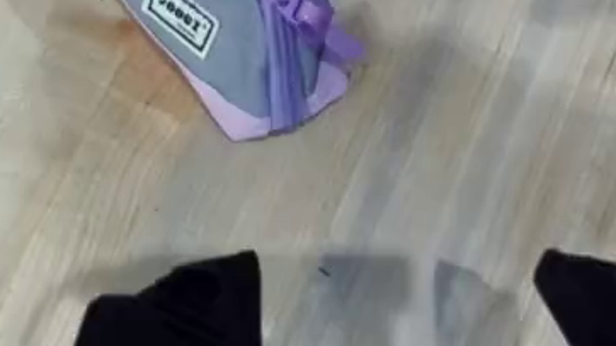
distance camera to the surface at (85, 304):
11.7 inches
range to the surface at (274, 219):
12.6 inches
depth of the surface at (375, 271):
12.7 inches
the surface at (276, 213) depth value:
12.7 inches
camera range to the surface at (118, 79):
12.9 inches
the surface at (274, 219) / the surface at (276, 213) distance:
0.1 inches
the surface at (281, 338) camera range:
12.1 inches
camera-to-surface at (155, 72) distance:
13.0 inches
